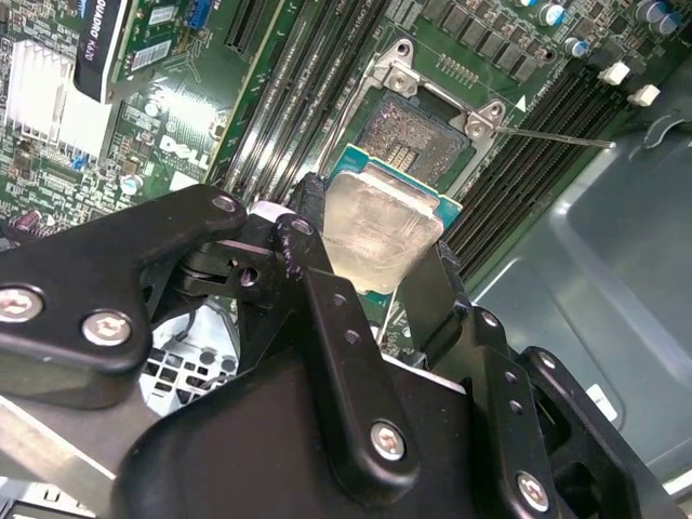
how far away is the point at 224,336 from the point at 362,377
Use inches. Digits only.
10.3
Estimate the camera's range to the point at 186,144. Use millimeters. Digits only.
221
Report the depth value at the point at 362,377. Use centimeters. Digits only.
7.1
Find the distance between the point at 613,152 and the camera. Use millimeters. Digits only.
223
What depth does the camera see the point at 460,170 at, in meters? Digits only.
0.230
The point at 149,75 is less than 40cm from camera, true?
Yes
